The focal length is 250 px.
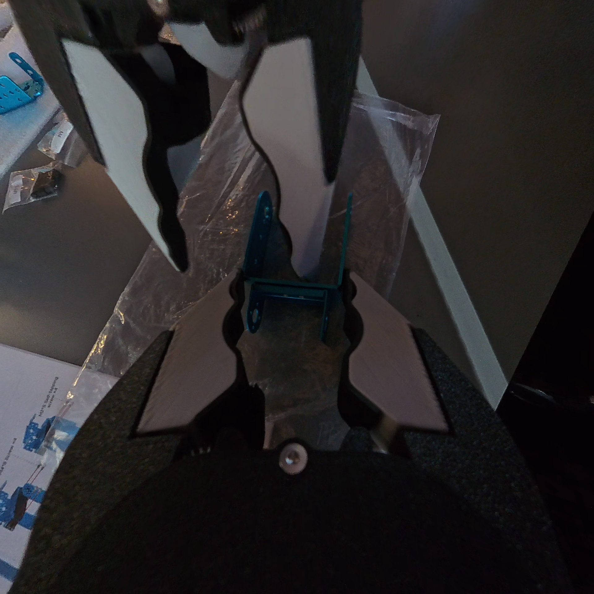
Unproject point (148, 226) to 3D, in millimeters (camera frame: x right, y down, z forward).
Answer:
(-75, -36, 126)

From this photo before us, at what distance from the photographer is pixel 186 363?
0.255 feet

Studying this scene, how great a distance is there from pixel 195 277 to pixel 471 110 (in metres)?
0.224

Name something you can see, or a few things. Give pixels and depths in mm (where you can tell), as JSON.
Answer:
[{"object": "white edge strip", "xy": [450, 273], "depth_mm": 146}, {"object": "blue metal bracket", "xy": [290, 285], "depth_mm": 136}, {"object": "clear plastic bag", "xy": [379, 180]}]

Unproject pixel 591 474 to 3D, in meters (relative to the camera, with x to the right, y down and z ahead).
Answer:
(0.131, 0.079, 0.110)

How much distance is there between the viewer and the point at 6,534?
0.148 m

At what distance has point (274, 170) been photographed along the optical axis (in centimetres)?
9.5

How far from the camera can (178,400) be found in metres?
0.067

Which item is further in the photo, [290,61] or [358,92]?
[358,92]

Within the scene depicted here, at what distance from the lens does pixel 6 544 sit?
0.481ft

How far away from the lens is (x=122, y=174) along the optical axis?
0.357 feet

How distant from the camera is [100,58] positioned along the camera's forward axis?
0.266 ft

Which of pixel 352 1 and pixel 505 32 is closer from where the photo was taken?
pixel 352 1

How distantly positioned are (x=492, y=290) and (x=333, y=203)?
0.109m

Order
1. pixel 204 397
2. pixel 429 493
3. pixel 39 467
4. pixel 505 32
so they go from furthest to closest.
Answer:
pixel 505 32 → pixel 39 467 → pixel 204 397 → pixel 429 493

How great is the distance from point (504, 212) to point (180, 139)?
18.3cm

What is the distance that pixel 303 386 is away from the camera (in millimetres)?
143

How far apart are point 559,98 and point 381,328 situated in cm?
21.2
